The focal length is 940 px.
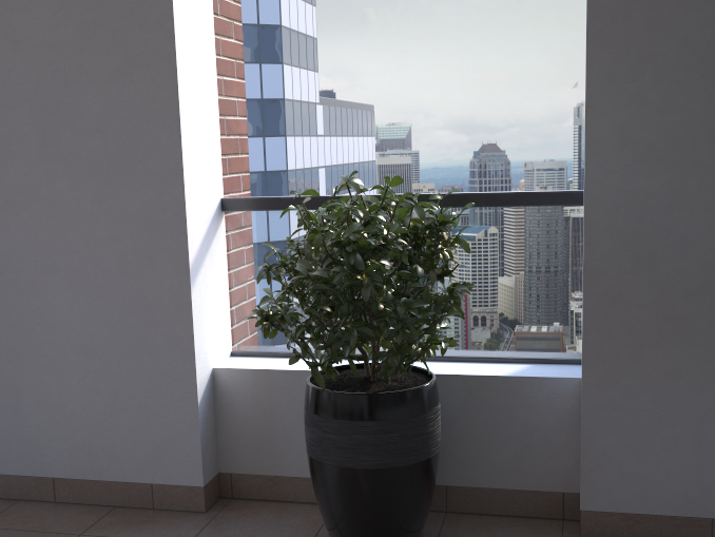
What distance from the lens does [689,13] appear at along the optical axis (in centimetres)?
273

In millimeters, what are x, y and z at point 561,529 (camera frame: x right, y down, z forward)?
(679, 867, 3084)

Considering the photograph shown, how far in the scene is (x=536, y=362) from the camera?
3297 mm

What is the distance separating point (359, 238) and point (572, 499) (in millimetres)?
1264

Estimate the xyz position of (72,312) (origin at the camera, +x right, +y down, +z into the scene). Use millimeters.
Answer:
(-1018, 158, 3315)

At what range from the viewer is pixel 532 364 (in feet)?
10.8

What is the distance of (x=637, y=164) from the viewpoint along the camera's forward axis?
281 centimetres

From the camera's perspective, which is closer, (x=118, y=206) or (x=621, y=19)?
(x=621, y=19)

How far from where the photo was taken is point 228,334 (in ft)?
11.6

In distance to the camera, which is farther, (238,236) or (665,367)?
(238,236)

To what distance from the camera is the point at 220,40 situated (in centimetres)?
348

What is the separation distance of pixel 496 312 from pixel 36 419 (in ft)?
5.66

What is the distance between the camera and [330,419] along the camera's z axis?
282 centimetres

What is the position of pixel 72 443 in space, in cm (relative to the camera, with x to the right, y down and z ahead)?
(-105, 64, 339)

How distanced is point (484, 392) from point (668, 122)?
41.1 inches

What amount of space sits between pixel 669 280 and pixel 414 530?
1098mm

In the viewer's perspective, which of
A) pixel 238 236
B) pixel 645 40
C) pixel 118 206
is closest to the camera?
pixel 645 40

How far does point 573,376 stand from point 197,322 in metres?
1.29

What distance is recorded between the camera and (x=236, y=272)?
3520mm

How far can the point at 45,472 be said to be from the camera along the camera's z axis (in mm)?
3431

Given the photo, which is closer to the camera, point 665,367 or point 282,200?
point 665,367

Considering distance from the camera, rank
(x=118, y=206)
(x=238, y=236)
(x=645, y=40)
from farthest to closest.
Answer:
1. (x=238, y=236)
2. (x=118, y=206)
3. (x=645, y=40)

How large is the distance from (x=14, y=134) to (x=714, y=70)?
2.29m
